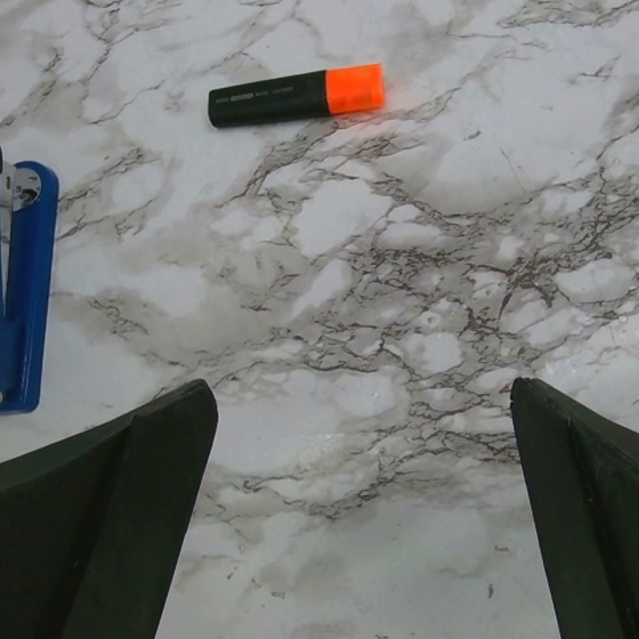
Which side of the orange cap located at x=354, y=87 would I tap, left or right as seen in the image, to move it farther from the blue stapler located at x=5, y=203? Left
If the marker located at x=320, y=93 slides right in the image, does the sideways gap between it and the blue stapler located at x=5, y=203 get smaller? No
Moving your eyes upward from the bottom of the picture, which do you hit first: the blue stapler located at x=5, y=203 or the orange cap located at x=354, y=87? The blue stapler
